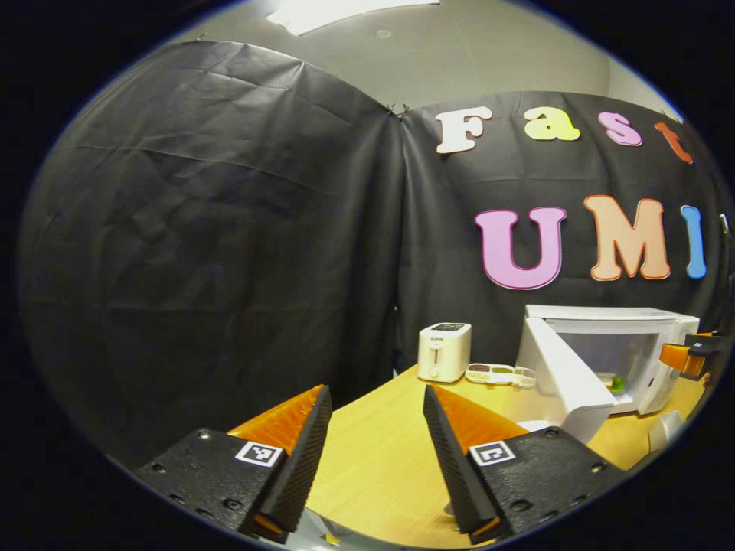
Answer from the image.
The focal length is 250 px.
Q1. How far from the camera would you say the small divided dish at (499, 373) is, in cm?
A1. 57.6

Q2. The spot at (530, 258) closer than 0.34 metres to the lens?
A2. no

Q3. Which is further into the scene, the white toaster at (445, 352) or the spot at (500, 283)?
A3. spot at (500, 283)

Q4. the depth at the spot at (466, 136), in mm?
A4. 808

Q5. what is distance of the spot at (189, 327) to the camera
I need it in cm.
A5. 38.8

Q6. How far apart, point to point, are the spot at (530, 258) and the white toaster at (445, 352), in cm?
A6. 43.7

